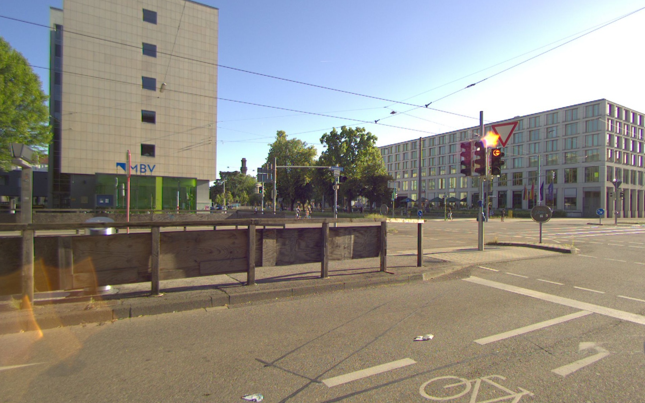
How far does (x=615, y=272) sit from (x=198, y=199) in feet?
119

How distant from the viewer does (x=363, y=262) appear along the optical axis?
26.4 ft

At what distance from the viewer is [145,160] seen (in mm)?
35689

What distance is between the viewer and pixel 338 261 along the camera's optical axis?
817cm

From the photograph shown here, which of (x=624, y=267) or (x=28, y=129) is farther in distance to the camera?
(x=28, y=129)

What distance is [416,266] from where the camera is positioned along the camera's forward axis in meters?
7.65

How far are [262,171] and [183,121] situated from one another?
10731 millimetres

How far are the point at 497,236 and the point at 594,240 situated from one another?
3626 millimetres

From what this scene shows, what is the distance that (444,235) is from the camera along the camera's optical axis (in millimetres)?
16645

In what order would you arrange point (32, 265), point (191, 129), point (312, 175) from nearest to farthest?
point (32, 265) → point (191, 129) → point (312, 175)

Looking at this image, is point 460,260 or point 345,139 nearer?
point 460,260

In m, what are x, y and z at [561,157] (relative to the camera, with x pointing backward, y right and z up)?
(-76.08, 52.06, 9.28)

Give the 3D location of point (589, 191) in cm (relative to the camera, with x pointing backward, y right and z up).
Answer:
(-7547, 5780, 199)

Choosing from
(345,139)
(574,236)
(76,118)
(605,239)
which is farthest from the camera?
(345,139)

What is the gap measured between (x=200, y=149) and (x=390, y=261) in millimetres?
34311

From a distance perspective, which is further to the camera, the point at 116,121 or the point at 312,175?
the point at 312,175

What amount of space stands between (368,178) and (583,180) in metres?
48.1

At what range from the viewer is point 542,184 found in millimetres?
79233

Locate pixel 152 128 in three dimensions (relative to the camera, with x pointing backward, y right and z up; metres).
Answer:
(-35.99, -17.50, 7.19)

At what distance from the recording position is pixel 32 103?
2736 centimetres

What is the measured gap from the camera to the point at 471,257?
935cm

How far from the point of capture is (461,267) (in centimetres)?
810

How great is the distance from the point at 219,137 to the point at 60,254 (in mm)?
34650
